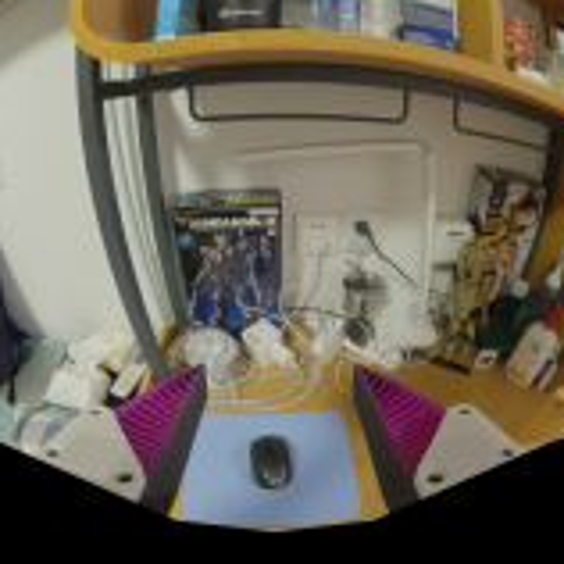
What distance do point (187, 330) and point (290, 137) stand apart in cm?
44.6

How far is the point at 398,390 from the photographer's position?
0.415 ft

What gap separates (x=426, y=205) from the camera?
19.79 inches

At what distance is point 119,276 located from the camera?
0.39 metres

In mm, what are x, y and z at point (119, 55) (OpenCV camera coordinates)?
(-141, -191, 187)

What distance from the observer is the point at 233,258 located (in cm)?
55.4

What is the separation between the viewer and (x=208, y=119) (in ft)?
1.21

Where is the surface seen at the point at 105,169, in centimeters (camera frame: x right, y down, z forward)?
(-20.9, -12.7, 30.8)

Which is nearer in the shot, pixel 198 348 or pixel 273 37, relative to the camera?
pixel 273 37

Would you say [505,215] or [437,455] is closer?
[437,455]

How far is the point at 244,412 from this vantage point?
1.719 feet

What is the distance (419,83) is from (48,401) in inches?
36.81

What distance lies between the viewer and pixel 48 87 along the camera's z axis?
394mm

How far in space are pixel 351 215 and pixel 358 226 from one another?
1.00 inches

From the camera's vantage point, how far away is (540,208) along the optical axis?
0.52 metres

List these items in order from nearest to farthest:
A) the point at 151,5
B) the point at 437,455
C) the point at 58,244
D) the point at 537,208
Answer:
the point at 437,455 < the point at 151,5 < the point at 537,208 < the point at 58,244

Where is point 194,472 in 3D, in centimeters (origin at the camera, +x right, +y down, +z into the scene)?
(-13.7, 31.3, 42.0)

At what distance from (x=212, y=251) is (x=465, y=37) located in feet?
1.68

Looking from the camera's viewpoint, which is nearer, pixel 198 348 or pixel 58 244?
pixel 198 348

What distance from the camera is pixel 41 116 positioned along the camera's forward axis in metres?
0.43

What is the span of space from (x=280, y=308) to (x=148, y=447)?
542 mm

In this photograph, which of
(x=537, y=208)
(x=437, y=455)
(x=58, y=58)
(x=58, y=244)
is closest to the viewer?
(x=437, y=455)

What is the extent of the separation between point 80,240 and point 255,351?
18.58 inches
